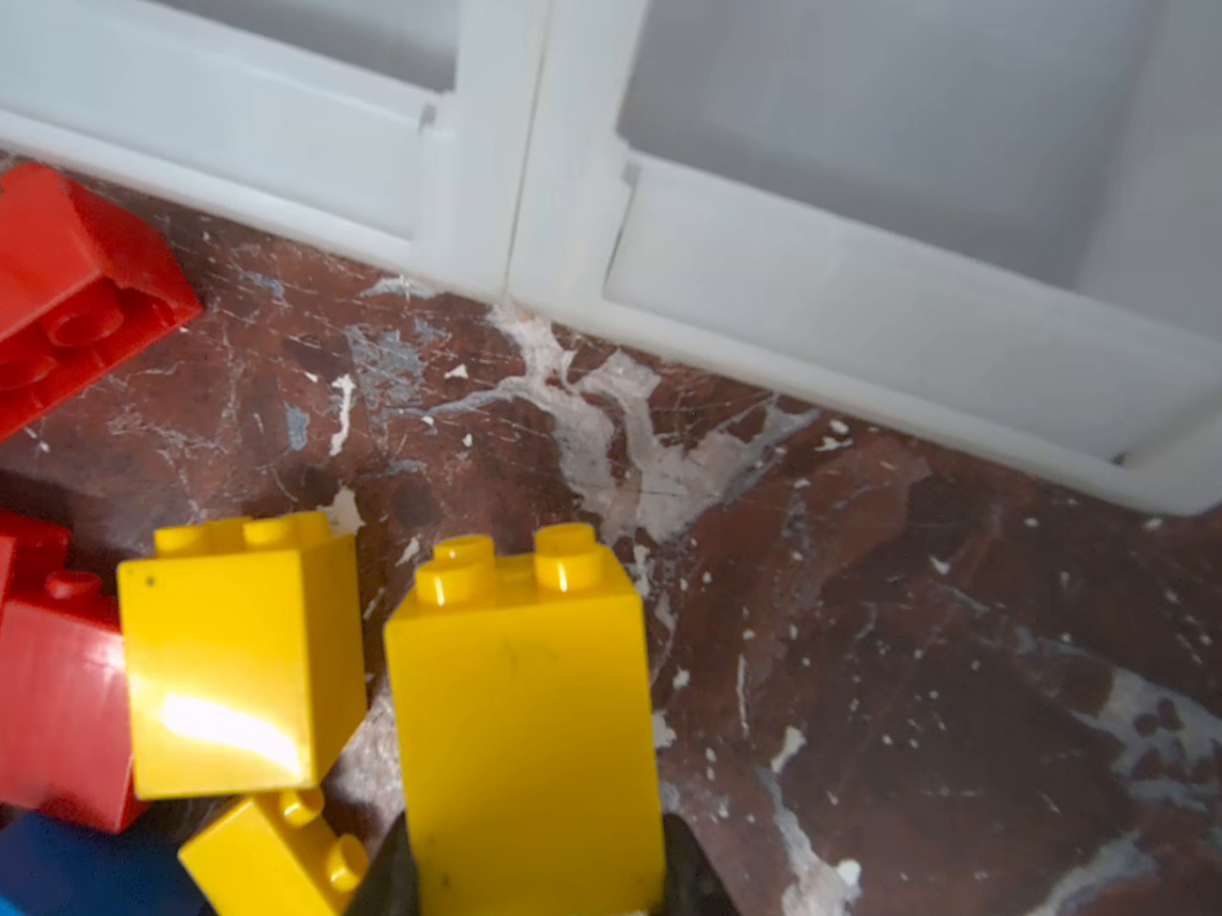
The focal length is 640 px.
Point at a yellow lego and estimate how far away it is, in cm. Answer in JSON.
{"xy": [513, 640], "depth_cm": 7.8}
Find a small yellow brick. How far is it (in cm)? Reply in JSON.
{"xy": [275, 870], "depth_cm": 12.6}
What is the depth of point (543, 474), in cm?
13.8
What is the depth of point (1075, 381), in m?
0.096
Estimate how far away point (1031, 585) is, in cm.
13.7
